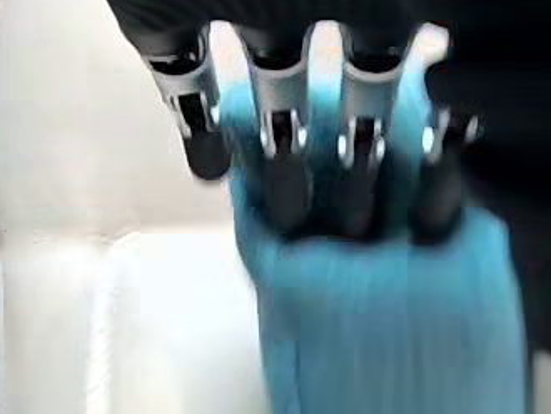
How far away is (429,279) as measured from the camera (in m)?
0.138

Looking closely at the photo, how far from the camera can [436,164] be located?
128 mm

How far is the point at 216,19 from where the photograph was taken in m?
0.099

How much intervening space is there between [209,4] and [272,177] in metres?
0.062

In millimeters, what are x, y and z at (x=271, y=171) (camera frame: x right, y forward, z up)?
(-1, 148, 10)

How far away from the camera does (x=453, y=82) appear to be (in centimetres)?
6.4

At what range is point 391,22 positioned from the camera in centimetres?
9.3

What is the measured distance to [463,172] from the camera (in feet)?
0.225

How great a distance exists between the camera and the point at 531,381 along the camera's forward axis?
6.8 cm

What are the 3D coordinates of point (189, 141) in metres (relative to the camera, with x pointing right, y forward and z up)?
(-0.022, 0.148, 0.017)

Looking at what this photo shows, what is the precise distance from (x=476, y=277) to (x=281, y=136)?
6.4 cm

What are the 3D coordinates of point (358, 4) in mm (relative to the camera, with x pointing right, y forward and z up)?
(14, 87, 32)

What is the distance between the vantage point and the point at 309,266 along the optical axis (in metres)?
0.151

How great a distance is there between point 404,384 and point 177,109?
0.090 metres

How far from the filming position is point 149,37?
4.41 inches
